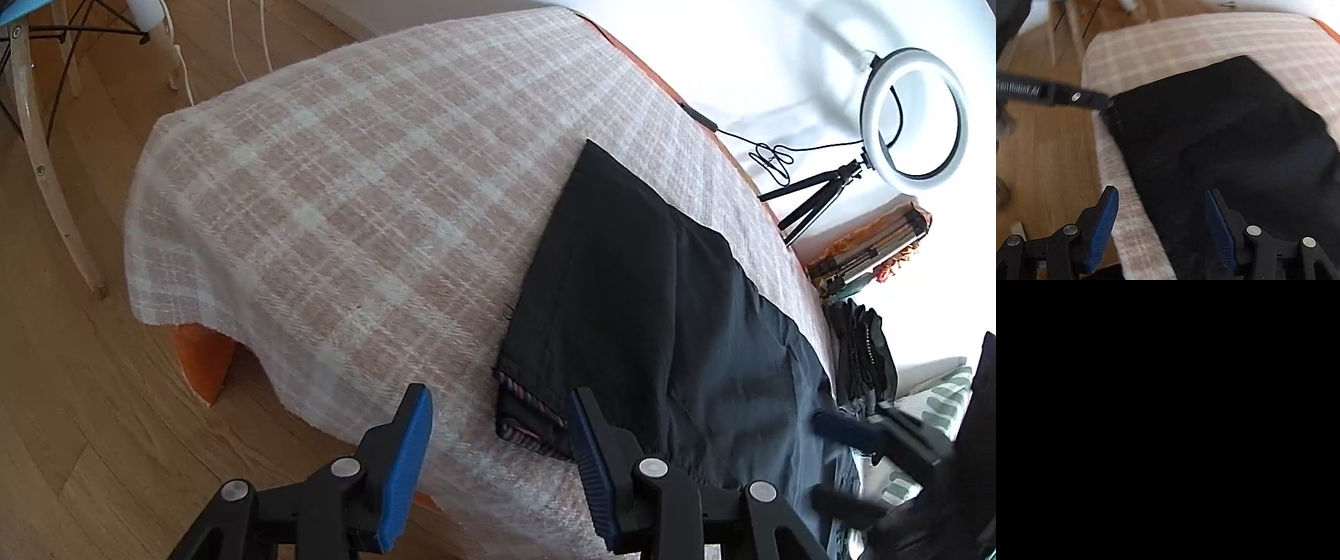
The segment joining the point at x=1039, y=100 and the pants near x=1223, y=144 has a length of 158mm.
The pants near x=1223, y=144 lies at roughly 172mm from the camera.
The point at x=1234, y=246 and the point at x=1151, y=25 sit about 348mm from each other.
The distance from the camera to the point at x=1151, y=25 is 310mm.
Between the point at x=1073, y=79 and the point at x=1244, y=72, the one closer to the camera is the point at x=1244, y=72.
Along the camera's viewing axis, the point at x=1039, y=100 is 130mm out.
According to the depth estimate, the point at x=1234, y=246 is 67mm from the camera.
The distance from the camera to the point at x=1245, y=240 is 70mm.
